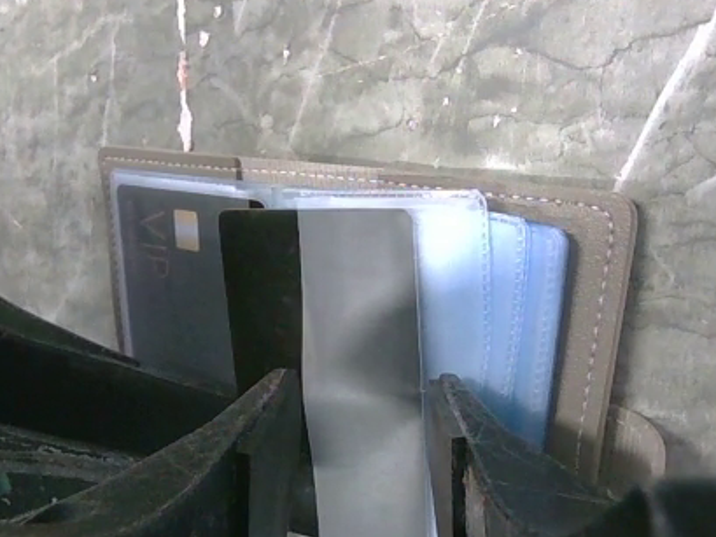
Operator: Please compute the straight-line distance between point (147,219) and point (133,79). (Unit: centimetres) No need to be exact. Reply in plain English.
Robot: The distance of point (147,219) from point (133,79) is about 5 cm.
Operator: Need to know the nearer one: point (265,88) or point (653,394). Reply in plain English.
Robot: Checking point (265,88) against point (653,394), the one with less depth is point (653,394).
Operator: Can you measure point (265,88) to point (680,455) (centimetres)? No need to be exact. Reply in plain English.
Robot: A string stretched from point (265,88) to point (680,455) would measure 13 cm.
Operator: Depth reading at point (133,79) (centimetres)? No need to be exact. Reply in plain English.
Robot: From the viewpoint of this photo, point (133,79) is 21 cm away.
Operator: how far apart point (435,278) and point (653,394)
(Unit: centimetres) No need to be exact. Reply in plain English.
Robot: Between point (435,278) and point (653,394), the distance is 5 cm.
